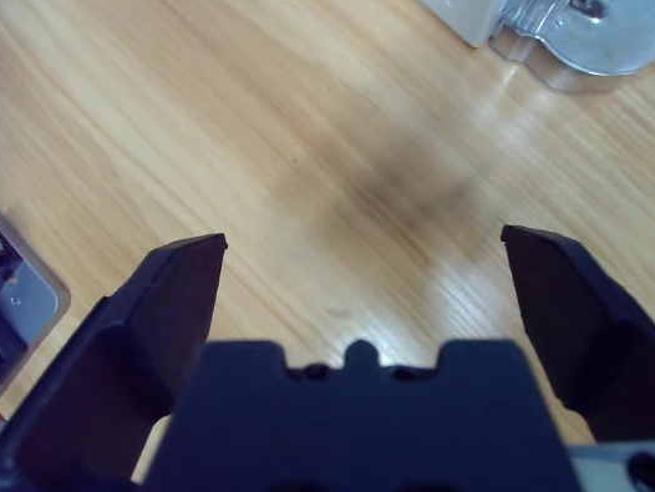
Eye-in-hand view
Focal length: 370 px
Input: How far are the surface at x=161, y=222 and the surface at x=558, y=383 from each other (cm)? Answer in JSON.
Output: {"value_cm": 22.1}
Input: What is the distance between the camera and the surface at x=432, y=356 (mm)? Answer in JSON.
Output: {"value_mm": 200}
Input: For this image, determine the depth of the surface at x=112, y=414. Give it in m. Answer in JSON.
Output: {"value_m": 0.075}
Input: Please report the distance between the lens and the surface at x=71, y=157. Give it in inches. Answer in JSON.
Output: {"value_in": 9.7}
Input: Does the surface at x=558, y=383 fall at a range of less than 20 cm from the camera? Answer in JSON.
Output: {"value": true}
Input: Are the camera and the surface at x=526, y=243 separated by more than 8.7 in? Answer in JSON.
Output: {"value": false}
